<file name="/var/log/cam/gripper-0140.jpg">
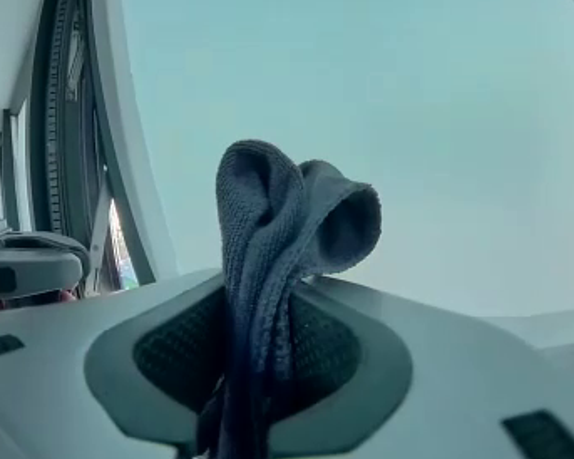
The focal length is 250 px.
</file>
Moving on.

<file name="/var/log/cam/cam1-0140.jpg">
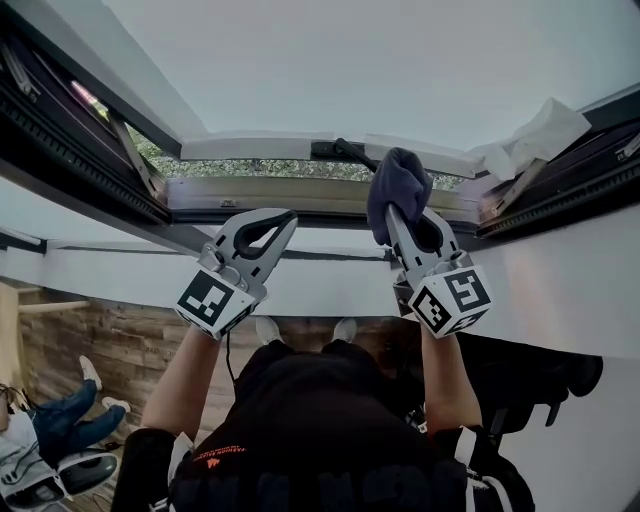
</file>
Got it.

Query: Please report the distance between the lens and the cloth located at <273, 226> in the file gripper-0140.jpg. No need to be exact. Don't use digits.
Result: four inches
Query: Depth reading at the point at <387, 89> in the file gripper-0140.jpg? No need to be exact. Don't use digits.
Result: eight inches
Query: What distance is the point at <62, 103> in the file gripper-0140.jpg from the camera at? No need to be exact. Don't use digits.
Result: thirteen inches
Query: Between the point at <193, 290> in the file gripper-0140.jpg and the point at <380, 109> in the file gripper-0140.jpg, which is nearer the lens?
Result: the point at <193, 290> in the file gripper-0140.jpg
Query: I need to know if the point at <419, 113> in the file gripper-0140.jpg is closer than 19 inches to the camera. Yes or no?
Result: yes
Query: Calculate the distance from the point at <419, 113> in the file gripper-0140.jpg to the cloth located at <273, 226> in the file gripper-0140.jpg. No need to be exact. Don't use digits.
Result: eight inches
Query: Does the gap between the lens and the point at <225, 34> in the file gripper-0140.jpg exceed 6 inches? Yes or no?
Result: yes
